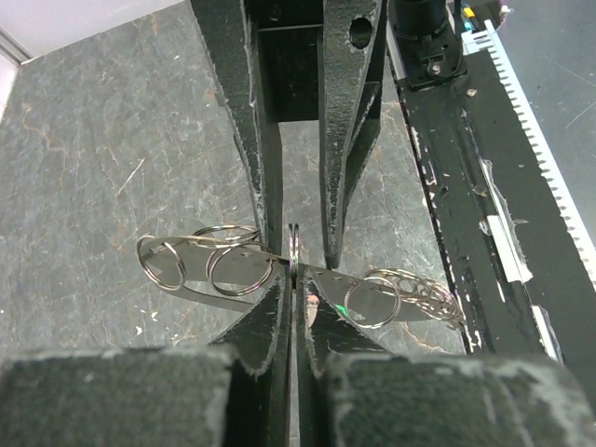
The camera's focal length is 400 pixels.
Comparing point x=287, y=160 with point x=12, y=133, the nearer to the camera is point x=287, y=160.
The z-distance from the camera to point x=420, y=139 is 47 cm.
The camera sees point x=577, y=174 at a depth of 39 cm.
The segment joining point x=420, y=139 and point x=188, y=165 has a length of 31 cm.
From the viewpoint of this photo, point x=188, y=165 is 56 cm away.
